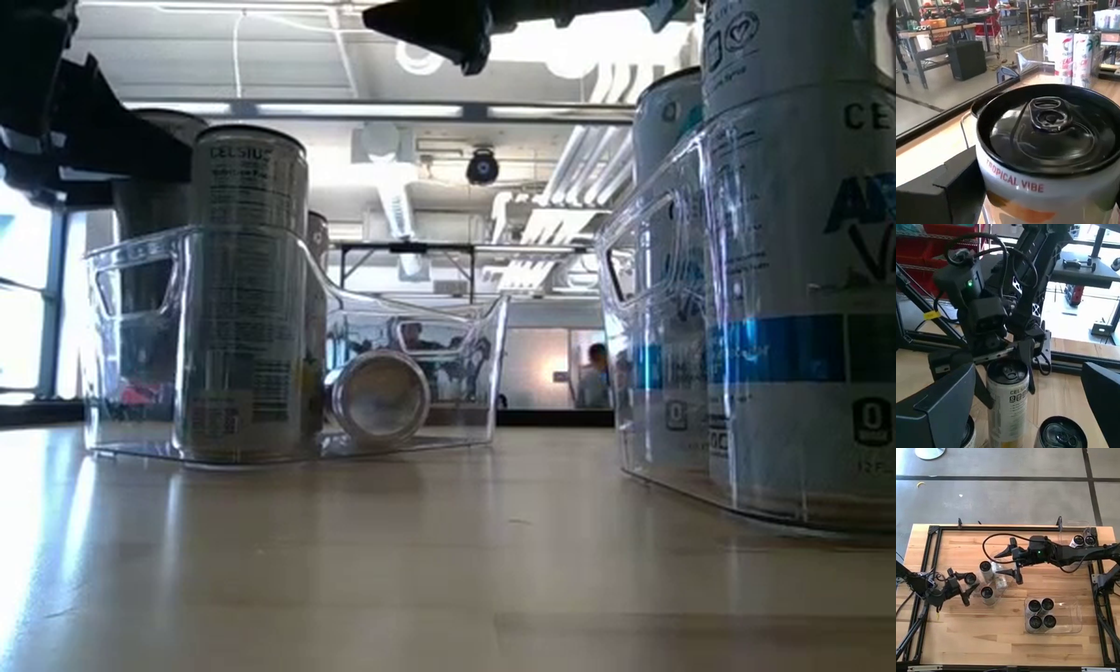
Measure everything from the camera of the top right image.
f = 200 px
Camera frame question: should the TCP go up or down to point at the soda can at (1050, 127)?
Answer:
up
